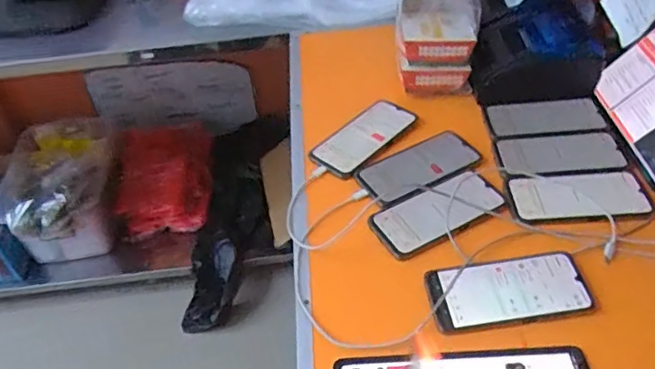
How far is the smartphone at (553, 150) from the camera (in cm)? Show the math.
Edge pixels: (498, 159), (620, 151)
Real size across the view: about 16.9 cm
Size in pixels = sqrt((620 - 498)^2 + (159 - 151)^2) = 122 px
Focal length: about 550 px
Distance = focal length * real size / size in pixels = 550 * 16.9 / 122 = 76.2 cm
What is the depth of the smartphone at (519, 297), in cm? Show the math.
Edge pixels: (432, 302), (584, 280)
Real size across the view: about 17.0 cm
Size in pixels = sqrt((584 - 432)^2 + (302 - 280)^2) = 154 px
Distance = focal length * real size / size in pixels = 550 * 17.0 / 154 = 60.7 cm
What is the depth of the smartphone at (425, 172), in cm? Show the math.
Edge pixels: (366, 190), (468, 143)
Real size across the view: about 15.5 cm
Size in pixels = sqrt((468 - 366)^2 + (190 - 143)^2) = 112 px
Distance = focal length * real size / size in pixels = 550 * 15.5 / 112 = 76.1 cm
